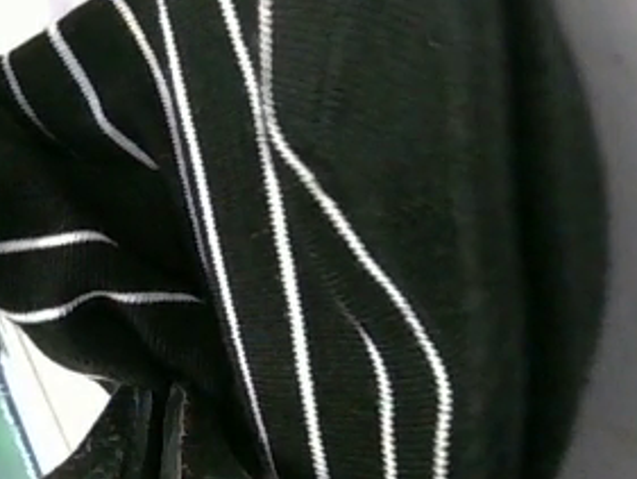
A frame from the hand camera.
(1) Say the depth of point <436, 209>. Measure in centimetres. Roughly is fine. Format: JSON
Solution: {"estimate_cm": 7}
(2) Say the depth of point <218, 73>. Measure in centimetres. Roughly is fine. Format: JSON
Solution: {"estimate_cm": 9}
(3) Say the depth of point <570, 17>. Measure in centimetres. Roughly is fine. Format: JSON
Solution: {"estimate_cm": 6}
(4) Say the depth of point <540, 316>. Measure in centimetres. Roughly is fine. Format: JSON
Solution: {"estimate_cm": 7}
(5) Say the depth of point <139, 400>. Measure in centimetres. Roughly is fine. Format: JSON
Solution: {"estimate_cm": 12}
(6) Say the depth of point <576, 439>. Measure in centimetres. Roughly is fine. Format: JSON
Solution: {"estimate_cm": 8}
